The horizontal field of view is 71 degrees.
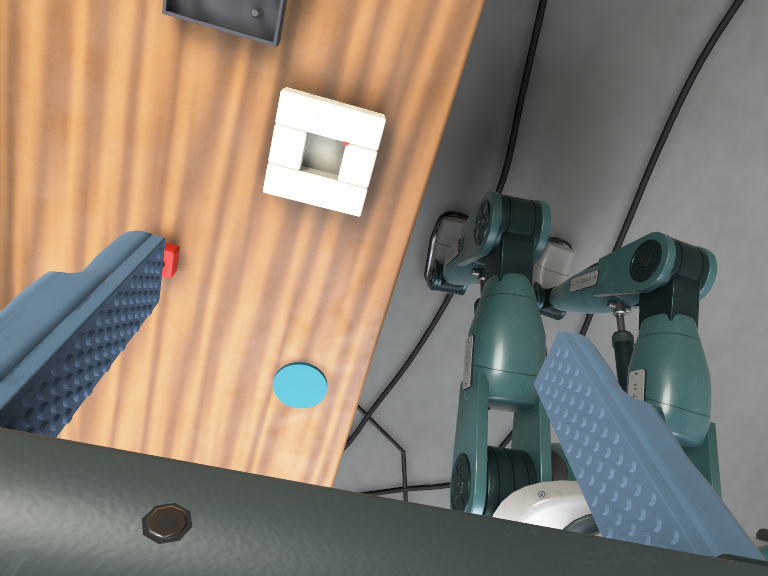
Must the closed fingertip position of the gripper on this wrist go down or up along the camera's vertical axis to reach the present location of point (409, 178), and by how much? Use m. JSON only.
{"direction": "up", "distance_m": 0.110}

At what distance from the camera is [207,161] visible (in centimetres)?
49.2

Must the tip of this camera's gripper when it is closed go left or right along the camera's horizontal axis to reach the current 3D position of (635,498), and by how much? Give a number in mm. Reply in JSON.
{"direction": "right", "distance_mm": 56}

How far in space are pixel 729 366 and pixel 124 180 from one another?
160.6 centimetres

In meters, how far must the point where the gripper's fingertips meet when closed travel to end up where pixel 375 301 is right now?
0.408

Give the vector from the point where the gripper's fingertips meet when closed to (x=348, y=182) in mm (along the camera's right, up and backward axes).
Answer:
(-26, 101, -326)

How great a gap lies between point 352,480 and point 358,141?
1.410 meters

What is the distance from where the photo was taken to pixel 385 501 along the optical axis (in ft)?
0.212

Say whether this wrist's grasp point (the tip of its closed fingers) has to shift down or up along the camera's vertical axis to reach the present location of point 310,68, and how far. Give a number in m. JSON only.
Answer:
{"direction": "up", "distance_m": 0.194}

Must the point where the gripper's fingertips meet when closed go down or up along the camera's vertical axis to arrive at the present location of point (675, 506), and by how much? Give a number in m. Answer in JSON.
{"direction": "down", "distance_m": 0.032}

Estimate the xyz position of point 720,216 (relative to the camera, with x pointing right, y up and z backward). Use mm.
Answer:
(817, 174, -1313)

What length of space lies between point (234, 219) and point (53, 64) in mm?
192

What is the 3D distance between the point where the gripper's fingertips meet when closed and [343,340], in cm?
43.2

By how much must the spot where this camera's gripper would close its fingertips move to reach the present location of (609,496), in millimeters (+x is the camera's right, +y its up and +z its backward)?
(54, -36, 38)

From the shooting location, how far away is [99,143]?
48.3 cm

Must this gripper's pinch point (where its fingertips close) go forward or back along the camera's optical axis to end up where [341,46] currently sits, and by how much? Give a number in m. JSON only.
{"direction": "forward", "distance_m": 0.300}

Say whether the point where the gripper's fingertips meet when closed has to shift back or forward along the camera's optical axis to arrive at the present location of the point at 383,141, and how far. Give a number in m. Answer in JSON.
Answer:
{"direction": "forward", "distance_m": 0.335}

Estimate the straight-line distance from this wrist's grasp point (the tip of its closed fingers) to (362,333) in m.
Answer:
0.427

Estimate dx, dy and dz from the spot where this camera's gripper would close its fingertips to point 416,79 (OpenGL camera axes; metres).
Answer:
(0.034, 0.187, -0.313)

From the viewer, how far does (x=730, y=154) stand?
124.6 cm
